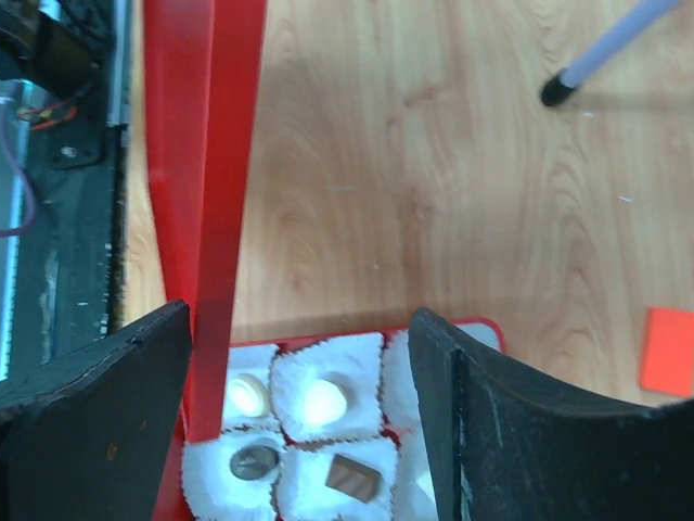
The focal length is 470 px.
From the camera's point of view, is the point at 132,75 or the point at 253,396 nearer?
the point at 253,396

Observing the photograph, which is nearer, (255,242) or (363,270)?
(363,270)

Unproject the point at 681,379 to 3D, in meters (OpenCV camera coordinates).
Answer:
(0.199, 0.071, 0.289)

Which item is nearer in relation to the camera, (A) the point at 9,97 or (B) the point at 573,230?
(B) the point at 573,230

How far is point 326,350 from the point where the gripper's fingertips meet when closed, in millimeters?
216

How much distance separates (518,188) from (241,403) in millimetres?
264

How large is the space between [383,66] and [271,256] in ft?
0.593

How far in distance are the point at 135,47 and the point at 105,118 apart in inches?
3.21

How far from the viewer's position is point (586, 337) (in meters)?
0.317

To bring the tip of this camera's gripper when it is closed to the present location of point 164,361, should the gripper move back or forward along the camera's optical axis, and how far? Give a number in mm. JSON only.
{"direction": "back", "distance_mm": 26}

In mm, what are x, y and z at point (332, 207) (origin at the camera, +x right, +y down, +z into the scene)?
(-12, -42, 376)

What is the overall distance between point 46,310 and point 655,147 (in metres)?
0.527

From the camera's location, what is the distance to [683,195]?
313 mm

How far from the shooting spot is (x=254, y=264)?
38.7cm

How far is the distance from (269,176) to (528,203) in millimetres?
206

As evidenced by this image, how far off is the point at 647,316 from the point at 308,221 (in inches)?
9.60

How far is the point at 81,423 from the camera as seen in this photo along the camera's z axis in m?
0.079

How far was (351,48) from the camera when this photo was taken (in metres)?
0.391

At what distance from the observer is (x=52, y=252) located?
1.448 ft

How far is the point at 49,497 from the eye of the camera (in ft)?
0.227

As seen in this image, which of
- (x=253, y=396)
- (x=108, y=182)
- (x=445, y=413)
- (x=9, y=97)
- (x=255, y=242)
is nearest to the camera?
(x=445, y=413)

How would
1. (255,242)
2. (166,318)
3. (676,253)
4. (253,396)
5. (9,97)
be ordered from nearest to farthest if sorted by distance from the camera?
(166,318), (676,253), (253,396), (255,242), (9,97)

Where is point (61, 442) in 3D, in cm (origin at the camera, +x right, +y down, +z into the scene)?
(-4.7, 3.0, 7.3)

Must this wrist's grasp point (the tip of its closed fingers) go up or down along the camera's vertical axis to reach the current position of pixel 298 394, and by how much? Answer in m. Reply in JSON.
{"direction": "down", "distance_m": 0.086}

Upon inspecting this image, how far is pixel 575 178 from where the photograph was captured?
332mm

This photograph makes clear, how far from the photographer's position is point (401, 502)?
1.083ft

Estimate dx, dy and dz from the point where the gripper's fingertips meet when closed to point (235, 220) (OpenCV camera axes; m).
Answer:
(-0.015, -0.028, -0.024)
